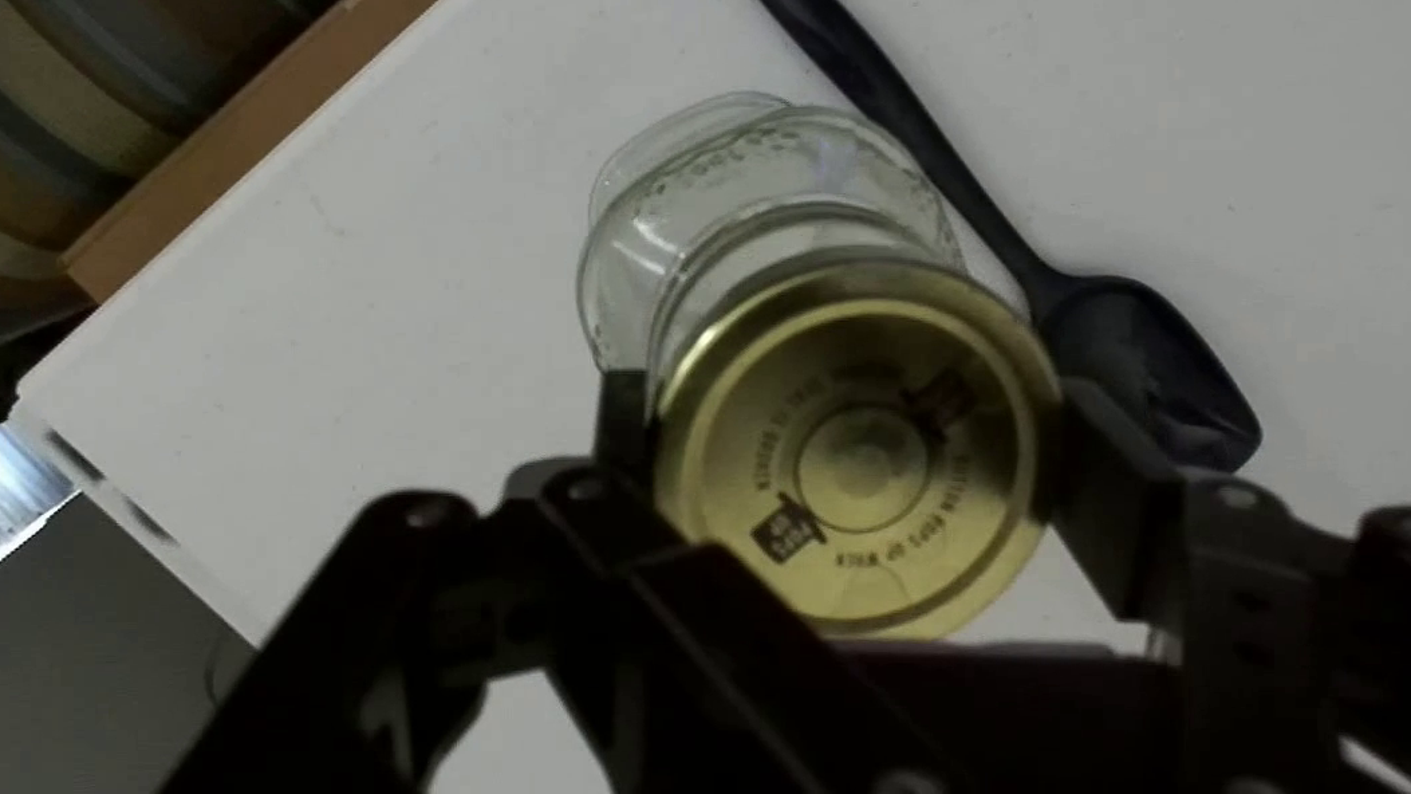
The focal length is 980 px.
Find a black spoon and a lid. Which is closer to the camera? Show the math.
Black spoon: pixel (1123, 342), depth ≈ 33.4 cm
Lid: pixel (862, 393), depth ≈ 15.3 cm
Comparison: 15.3 < 33.4
Closer: lid
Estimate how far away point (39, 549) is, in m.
0.853
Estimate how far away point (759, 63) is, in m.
0.329
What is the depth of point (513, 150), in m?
0.335
